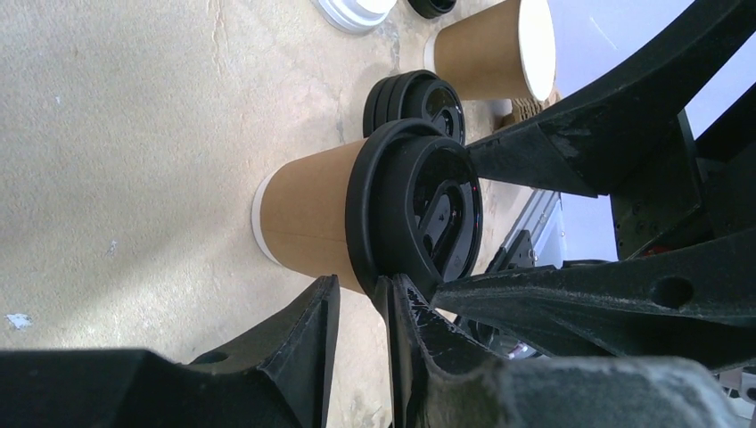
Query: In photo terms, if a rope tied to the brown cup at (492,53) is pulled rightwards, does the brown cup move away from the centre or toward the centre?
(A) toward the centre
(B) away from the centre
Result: B
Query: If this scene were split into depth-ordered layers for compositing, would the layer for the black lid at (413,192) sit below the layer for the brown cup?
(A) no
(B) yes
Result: A
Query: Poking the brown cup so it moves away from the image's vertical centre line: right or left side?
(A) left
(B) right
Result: A
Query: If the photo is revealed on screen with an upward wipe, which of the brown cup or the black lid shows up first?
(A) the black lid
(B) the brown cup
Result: A
